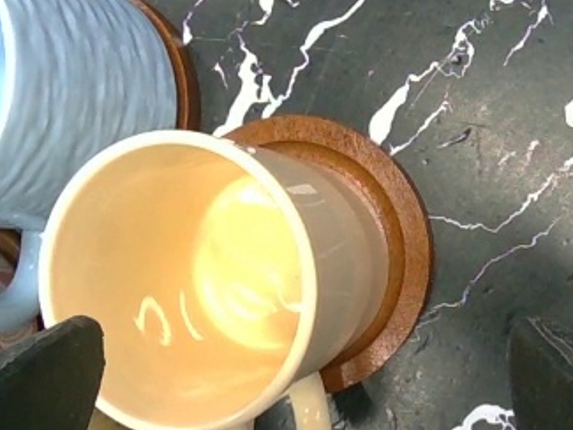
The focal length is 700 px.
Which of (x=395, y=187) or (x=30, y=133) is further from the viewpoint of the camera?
(x=395, y=187)

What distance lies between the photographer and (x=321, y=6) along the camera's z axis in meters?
0.28

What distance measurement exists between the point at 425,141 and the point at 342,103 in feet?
0.12

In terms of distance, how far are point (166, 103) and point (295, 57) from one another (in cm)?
5.4

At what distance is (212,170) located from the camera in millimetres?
204

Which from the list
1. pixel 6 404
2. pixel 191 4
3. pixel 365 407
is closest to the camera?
pixel 6 404

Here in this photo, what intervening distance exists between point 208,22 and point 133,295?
13.3 centimetres

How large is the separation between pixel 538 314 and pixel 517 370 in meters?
0.12

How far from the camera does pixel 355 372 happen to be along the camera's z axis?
0.26m

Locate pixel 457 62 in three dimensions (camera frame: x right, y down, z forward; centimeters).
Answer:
(6.5, -5.7, 26.1)

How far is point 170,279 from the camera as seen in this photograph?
0.22 metres

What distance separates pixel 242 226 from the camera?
8.81 inches

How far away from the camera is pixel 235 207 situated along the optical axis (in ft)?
0.73

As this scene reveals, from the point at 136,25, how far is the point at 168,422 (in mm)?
155

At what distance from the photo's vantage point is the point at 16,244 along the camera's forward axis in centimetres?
31.9

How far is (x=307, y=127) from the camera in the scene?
0.27m

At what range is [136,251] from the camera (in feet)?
0.70

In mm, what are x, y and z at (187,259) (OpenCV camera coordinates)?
(-31, 15, 226)

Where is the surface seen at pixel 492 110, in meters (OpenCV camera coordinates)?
(0.077, -0.039, 0.256)

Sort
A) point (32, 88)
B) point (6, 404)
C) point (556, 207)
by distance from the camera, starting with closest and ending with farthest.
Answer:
point (6, 404) < point (32, 88) < point (556, 207)

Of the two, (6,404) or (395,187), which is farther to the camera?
(395,187)

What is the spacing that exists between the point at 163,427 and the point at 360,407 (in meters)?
0.11

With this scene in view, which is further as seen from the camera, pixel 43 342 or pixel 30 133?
pixel 30 133
